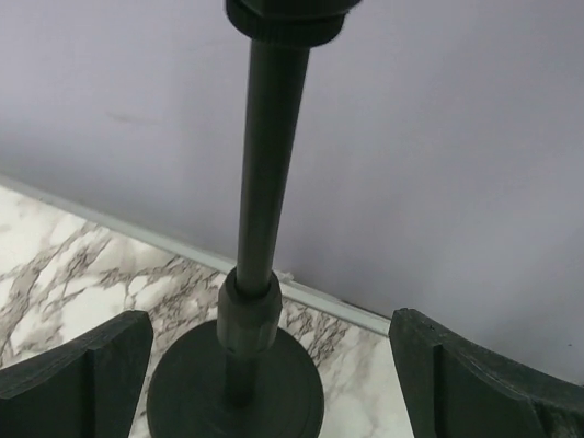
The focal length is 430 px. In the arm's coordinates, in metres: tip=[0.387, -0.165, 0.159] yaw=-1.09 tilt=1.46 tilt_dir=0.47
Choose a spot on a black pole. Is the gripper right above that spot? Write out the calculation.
Black pole: pixel (263, 164)
Where the gripper would land: (268, 331)
Error right in the picture: about -0.007 m
Error up in the picture: about 0.013 m
Picture right, in the arm's axes = (cos(yaw), sin(yaw)) = (cos(-1.09), sin(-1.09)) = (0.462, -0.887)
Picture up, in the arm's axes = (-sin(yaw), cos(yaw)) = (0.887, 0.462)
Move = error right * picture right + error up * picture up = -0.007 * (0.462, -0.887) + 0.013 * (0.887, 0.462) = (0.008, 0.012) m
Target = tip + move = (0.387, -0.165) + (0.008, 0.012) = (0.395, -0.153) m
Length of the move = sqrt(0.008^2 + 0.012^2) = 0.014 m
Lined up (within 0.02 m)? 0.014 < 0.02, so yes
